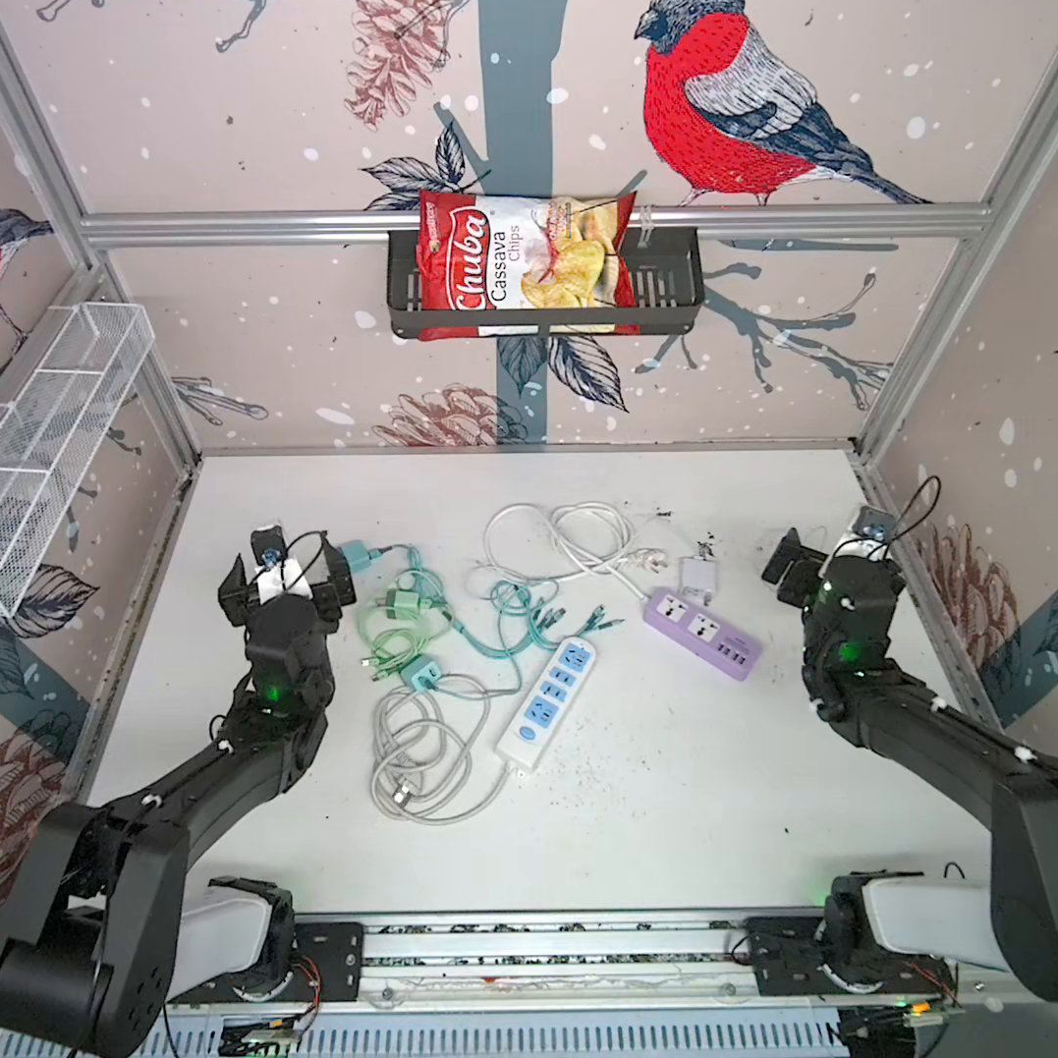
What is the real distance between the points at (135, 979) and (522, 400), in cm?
97.4
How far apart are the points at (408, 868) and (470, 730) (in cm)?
17.5
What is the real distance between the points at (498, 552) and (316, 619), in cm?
46.9
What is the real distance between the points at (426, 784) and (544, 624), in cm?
27.4
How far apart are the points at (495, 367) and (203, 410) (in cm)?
51.1
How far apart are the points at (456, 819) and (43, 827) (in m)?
0.489
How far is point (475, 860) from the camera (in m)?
0.834
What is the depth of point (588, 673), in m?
0.948
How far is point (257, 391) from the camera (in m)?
1.201
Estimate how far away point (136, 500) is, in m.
1.191
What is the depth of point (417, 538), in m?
1.113
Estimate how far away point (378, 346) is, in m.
1.146
